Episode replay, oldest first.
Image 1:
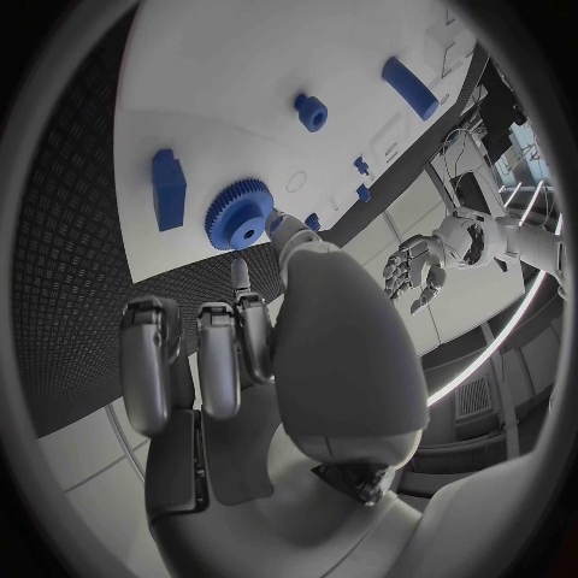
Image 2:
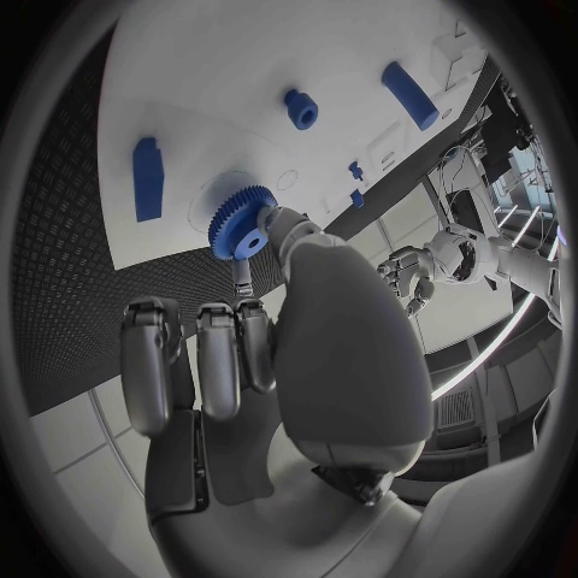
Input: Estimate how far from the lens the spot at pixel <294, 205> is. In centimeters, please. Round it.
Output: Approx. 20 cm
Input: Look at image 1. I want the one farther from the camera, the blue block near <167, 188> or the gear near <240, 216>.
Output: The gear
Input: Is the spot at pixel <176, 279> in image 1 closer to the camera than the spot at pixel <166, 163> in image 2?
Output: No
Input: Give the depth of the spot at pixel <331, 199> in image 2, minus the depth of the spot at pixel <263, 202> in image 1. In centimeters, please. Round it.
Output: 13 cm
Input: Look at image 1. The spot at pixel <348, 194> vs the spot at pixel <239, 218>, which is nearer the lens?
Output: The spot at pixel <239, 218>
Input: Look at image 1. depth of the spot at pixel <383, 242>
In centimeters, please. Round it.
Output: Approx. 122 cm
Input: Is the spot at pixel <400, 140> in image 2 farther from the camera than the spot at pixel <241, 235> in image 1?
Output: Yes
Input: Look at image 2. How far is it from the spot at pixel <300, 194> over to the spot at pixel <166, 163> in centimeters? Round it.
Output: Approx. 15 cm
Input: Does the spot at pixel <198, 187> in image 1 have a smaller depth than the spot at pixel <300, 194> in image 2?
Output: Yes
